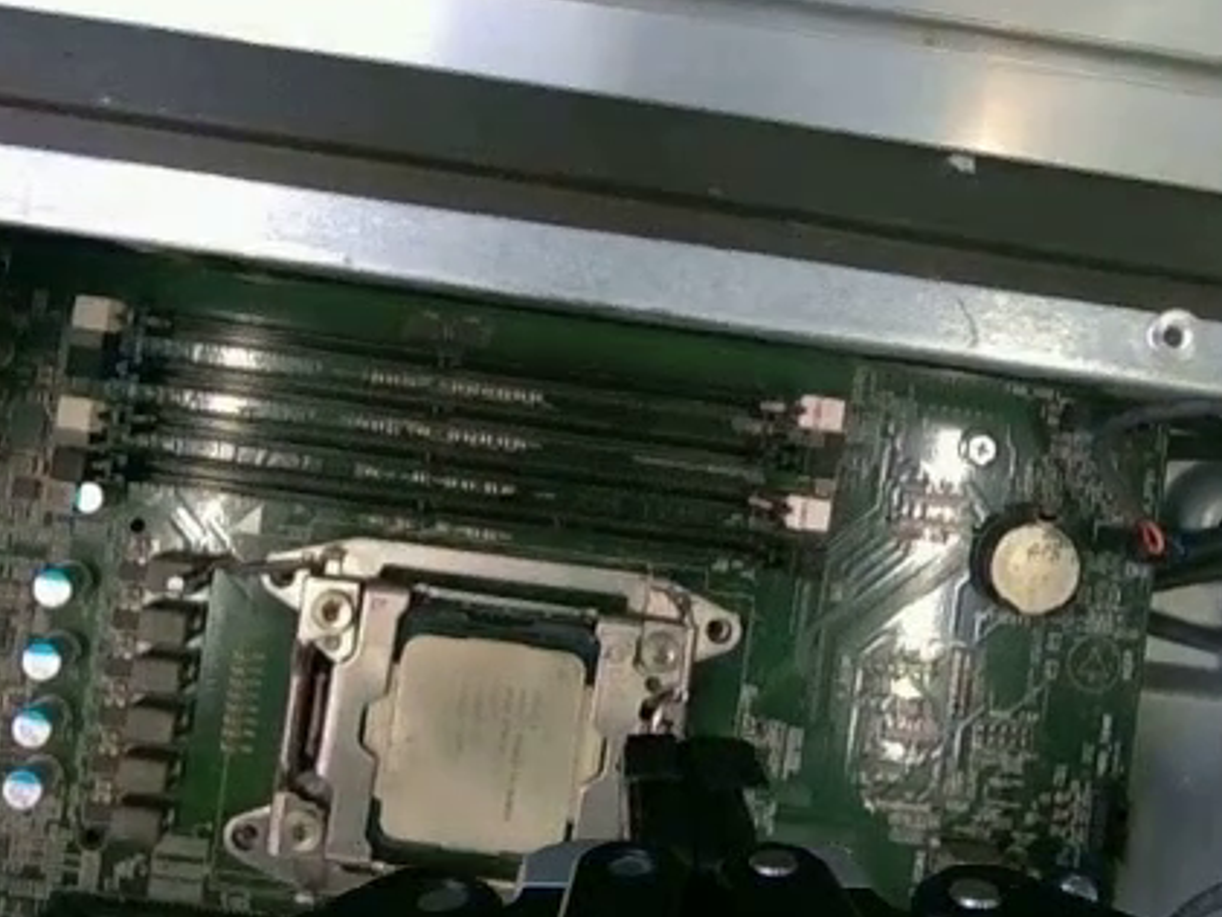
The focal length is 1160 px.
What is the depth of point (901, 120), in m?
0.28
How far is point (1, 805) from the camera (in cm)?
24.4
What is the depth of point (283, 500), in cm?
24.9
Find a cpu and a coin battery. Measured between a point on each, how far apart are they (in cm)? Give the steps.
Cpu: at (477, 738), depth ≈ 24.2 cm
Coin battery: at (1023, 558), depth ≈ 25.3 cm
Difference across the image ≈ 12.4 cm
Depth difference = 25.3 − 24.2 = 1.1 cm
Total distance = √(difference across the image² + depth difference²) = √(12.4² + 1.1²) = 12.4 cm
